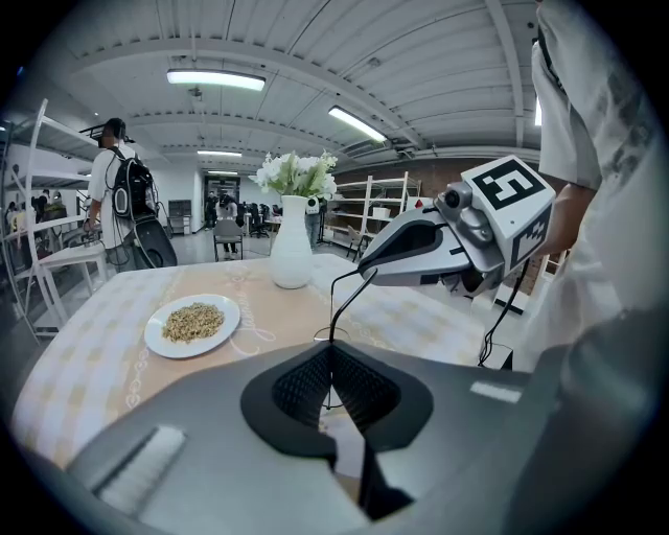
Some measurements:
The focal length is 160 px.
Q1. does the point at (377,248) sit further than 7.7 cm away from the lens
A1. yep

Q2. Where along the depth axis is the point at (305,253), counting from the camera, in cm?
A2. 34.6 cm

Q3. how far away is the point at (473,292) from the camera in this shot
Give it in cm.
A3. 12.5 cm

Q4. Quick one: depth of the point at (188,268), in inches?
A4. 14.8 in

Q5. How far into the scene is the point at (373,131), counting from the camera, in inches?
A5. 89.8 in

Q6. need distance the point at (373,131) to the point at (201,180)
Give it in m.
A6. 6.034 m

